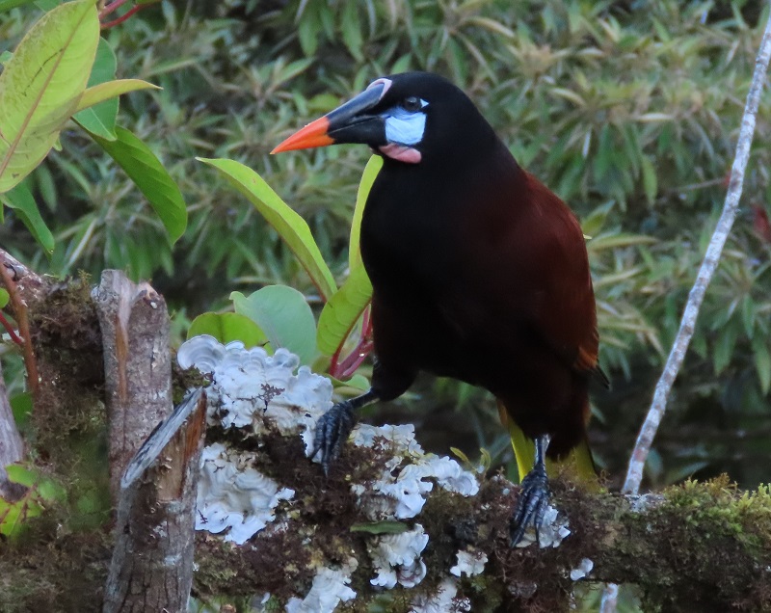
Depth to the green leaf at 279,221, please. -> ~99 centimeters
What distance is the bird from the camera at? -> ~100 centimeters
